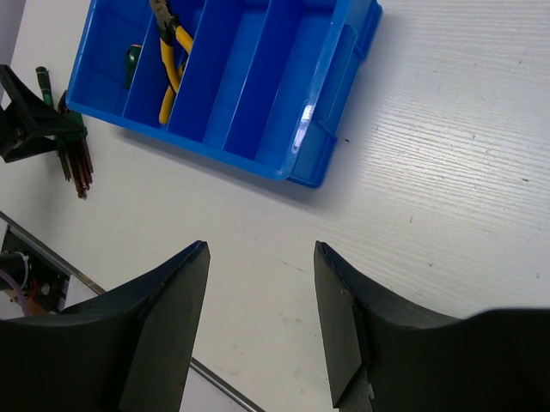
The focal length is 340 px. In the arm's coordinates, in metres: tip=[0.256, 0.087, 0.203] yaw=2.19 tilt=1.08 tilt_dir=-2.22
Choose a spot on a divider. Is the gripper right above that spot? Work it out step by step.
Divider: pixel (222, 15)
Where the gripper would land: (366, 249)
Error right in the image ≈ -0.144 m
Error up in the image ≈ 0.261 m
Image right, in the arm's axes = (cos(yaw), sin(yaw)) = (cos(2.19), sin(2.19)) = (-0.580, 0.814)
Image up, in the arm's axes = (-sin(yaw), cos(yaw)) = (-0.814, -0.580)
Move = error right · image right + error up · image up = -0.144 · (-0.580, 0.814) + 0.261 · (-0.814, -0.580) = (-0.129, -0.269) m
Goal = tip + move = (0.256, 0.087) + (-0.129, -0.269) = (0.127, -0.182) m
Length of the move = √((-0.129)² + (-0.269)²) = 0.298 m
Lined up (within 0.02 m)? 0.298 ≥ 0.02, so no
